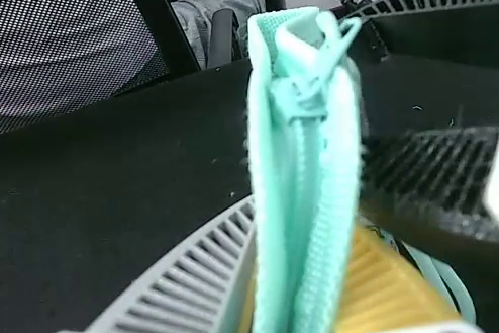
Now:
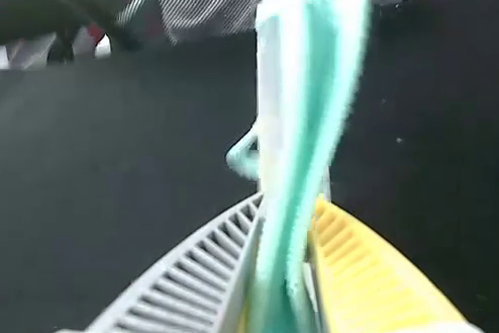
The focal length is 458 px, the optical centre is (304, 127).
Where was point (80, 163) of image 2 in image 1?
out of view
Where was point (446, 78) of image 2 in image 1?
hidden
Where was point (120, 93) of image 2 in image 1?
out of view
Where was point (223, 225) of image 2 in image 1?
on the gripper
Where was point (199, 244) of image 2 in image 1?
on the gripper
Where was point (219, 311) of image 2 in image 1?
on the gripper
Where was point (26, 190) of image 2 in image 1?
out of view
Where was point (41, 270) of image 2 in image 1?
out of view
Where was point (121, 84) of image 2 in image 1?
out of view
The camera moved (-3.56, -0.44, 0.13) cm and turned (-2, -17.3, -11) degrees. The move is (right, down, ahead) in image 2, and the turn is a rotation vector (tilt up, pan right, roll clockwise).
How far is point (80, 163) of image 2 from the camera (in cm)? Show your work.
Same point in image 1: out of view, so can't triangulate
Estimated depth ≈ 44.6 cm
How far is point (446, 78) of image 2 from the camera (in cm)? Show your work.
Same point in image 1: hidden, so can't triangulate
Estimated depth ≈ 41.8 cm
